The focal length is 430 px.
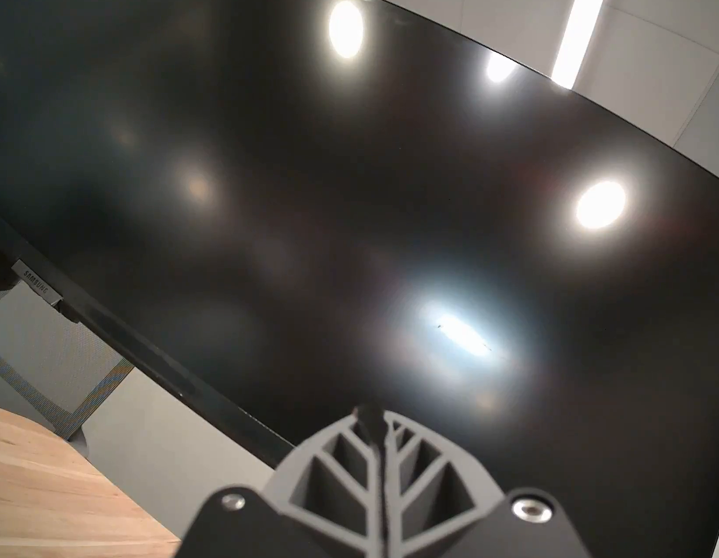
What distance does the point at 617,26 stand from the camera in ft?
5.487

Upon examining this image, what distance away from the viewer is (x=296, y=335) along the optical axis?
0.736 feet

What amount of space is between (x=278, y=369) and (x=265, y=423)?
27mm

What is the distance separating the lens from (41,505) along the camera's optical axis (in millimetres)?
429

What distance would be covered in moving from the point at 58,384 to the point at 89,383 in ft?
0.256

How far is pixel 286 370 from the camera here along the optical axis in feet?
0.708

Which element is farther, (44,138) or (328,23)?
(328,23)

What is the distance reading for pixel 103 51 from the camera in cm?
31.8

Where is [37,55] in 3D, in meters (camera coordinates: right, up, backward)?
(-0.269, 0.187, -0.317)

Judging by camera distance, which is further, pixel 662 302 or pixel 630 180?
pixel 630 180

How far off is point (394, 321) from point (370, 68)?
0.205 meters

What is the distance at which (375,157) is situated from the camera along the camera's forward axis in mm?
283

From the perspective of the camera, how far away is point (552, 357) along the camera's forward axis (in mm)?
225

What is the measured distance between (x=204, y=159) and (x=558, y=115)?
0.255m

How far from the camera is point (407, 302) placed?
0.237 m

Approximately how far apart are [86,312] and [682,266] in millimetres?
367

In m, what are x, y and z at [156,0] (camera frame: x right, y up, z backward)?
(-0.180, 0.246, -0.352)

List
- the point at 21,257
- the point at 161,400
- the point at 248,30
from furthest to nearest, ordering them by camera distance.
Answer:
the point at 161,400
the point at 248,30
the point at 21,257

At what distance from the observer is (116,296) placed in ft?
0.751

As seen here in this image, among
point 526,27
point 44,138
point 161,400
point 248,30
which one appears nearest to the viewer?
point 44,138

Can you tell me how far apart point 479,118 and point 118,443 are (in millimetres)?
3059

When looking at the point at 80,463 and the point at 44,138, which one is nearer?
the point at 44,138

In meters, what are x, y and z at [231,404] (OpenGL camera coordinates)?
(-0.063, -0.061, -0.206)
